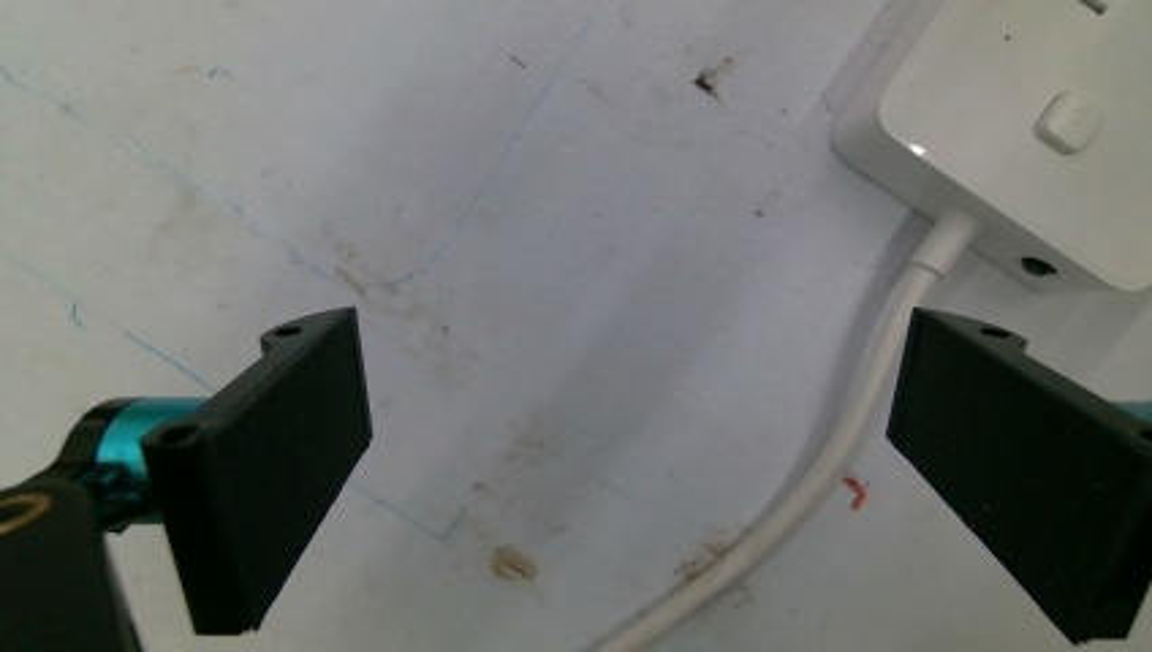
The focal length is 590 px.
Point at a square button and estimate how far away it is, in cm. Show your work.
Position in the image: (1069, 123)
Edge pixels: (1053, 148), (1086, 98)
Span in the image = sqrt((1086 - 1053)**2 + (148 - 98)**2) = 60 px
True span ~ 1.4 cm
Depth = focal length * true span / span in the image = 590 * 1.4 / 60 = 13.8 cm
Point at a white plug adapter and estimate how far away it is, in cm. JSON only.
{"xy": [993, 123], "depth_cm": 15.0}
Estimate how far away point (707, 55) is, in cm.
18.0
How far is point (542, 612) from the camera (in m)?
0.194
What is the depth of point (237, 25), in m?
0.185
